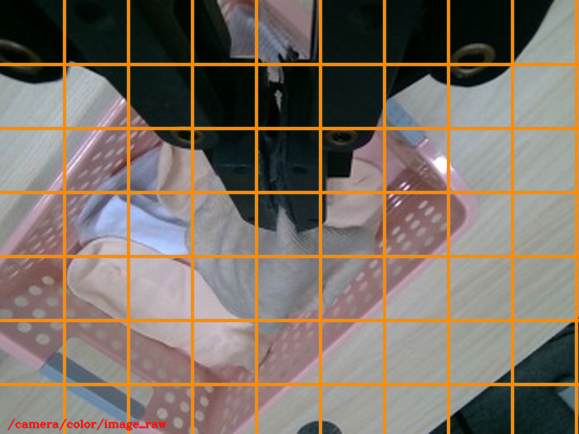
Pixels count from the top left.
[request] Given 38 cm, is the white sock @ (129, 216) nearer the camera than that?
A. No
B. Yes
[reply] B
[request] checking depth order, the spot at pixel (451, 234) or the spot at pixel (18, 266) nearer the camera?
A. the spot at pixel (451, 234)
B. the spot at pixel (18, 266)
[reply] A
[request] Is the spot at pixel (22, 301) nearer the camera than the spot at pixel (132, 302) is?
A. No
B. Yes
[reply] B
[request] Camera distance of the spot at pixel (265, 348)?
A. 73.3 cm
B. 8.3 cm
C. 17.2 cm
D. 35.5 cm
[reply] D
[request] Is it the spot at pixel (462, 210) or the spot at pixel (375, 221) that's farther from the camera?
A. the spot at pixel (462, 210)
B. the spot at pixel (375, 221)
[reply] B
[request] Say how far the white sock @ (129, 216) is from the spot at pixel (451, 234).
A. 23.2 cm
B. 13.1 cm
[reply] A
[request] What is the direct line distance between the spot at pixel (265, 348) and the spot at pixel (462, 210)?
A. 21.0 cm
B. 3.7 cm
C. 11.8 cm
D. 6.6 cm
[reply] A
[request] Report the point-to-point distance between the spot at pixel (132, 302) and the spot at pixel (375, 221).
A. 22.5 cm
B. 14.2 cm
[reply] A
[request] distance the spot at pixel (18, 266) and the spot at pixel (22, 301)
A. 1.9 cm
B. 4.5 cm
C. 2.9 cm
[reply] C
